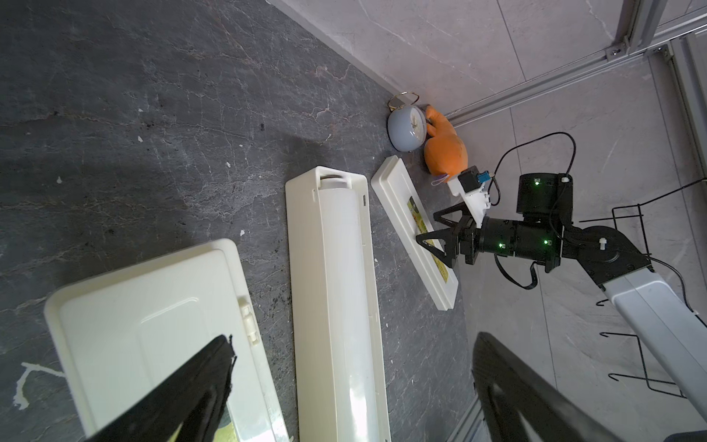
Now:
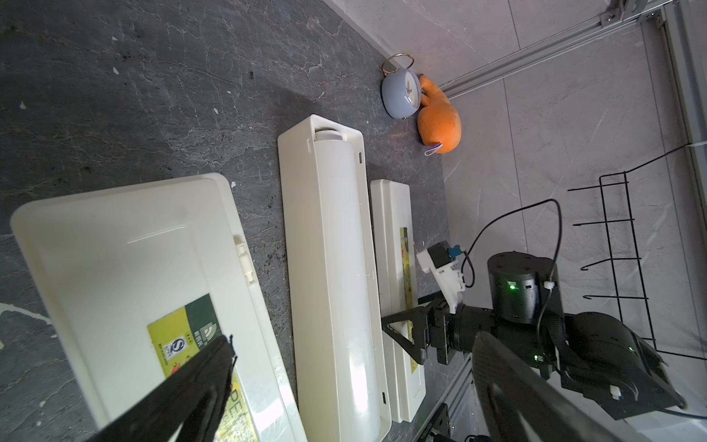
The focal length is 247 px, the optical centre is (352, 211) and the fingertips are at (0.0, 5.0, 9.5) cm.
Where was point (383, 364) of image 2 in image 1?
[385, 413]
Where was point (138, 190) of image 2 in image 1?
[154, 270]
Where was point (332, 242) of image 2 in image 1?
[335, 290]
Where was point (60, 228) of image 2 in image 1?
[86, 315]
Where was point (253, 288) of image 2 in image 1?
[255, 348]
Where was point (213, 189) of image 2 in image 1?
[222, 260]
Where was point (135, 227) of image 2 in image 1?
[150, 305]
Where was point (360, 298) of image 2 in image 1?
[363, 343]
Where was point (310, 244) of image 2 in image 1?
[313, 290]
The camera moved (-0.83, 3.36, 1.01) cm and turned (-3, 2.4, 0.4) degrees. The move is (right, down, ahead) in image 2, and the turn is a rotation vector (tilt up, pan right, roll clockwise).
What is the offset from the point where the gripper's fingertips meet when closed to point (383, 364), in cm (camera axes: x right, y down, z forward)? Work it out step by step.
Match in image 1: (385, 413)
Lens distortion: small, but non-square pixels can throw off triangulation
Depth ≈ 30.0 cm
Right of the camera ≈ 3.7 cm
Down from the camera ≈ 17.4 cm
Offset = (right, down, depth) - fingertips = (3.7, 17.4, 30.0) - (0.0, 5.0, 9.5) = (3.7, 12.4, 20.5) cm
Between the fingers? no
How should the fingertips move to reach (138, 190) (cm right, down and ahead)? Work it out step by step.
Match in image 1: (154, 270)
Lens distortion: small, but non-square pixels can throw off triangulation
Depth ≈ 12.1 cm
Right of the camera = (x - centre x) * depth / focal length = (138 - 352) * 12.1 / 247 = -10.5 cm
Down from the camera = (y - centre y) * depth / focal length = (190 - 211) * 12.1 / 247 = -1.0 cm
Offset = (right, down, depth) - fingertips = (-10.5, -1.0, 12.1) - (0.0, 5.0, 9.5) = (-10.5, -6.0, 2.6) cm
Between the fingers? no
